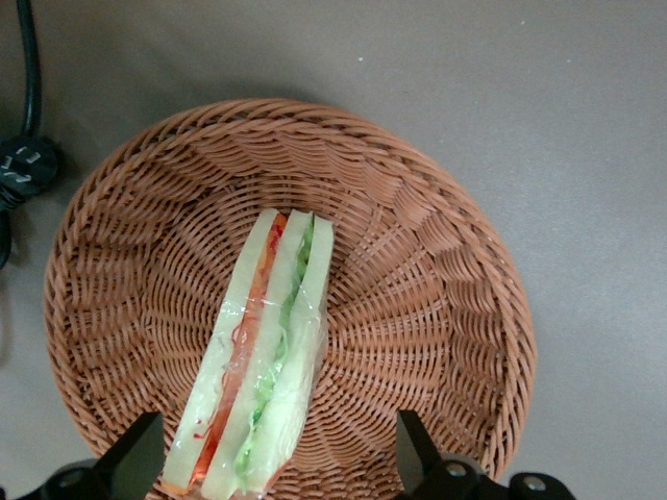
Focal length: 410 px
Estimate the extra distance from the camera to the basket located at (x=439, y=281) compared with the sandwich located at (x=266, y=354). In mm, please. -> around 59 mm
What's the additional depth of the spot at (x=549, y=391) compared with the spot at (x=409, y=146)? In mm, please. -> around 71 mm
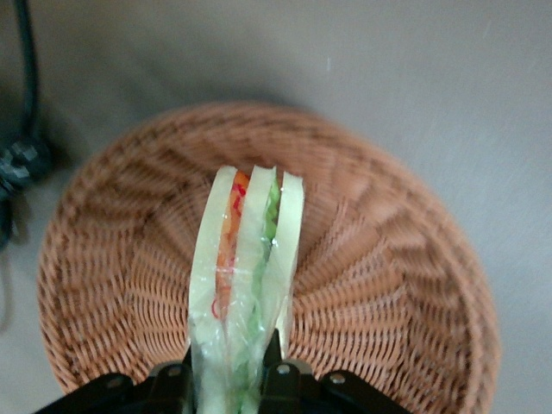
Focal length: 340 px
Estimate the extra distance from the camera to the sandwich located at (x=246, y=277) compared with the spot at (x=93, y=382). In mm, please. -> around 38 mm
